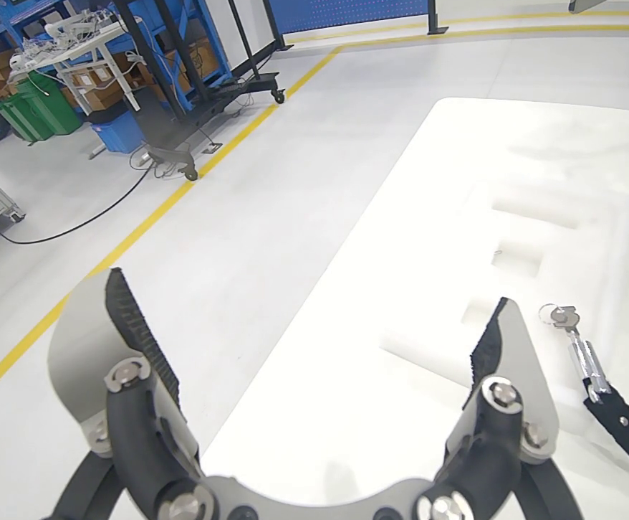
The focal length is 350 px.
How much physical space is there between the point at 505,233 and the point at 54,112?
4153 mm

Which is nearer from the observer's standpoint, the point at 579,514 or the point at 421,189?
the point at 579,514

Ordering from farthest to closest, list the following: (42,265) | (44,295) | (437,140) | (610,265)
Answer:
(42,265) → (44,295) → (437,140) → (610,265)

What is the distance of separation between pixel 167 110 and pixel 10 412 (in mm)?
1964

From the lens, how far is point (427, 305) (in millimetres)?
362

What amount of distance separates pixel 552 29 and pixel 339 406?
3.076 meters

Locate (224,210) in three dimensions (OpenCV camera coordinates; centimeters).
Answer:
(-44.9, -24.6, 173.0)

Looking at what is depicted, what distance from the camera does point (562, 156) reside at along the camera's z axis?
536 millimetres

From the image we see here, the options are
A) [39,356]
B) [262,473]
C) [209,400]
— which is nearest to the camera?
[262,473]

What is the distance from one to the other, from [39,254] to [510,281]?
2324 mm

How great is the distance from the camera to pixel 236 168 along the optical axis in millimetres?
1997

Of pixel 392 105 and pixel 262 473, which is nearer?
pixel 262 473

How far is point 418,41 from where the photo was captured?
2737mm

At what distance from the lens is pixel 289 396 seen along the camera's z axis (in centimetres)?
35.7

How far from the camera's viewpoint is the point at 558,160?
20.95 inches

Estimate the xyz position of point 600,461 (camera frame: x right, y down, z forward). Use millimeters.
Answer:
(242, 169, 261)

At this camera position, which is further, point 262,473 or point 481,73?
point 481,73

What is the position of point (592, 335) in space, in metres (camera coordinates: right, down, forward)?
(0.258, 0.069, 0.302)

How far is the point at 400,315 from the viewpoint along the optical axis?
356 millimetres

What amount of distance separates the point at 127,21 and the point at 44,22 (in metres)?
1.359

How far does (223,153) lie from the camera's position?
219.7cm

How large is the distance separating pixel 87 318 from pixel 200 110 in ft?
8.690

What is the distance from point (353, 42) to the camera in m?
3.092
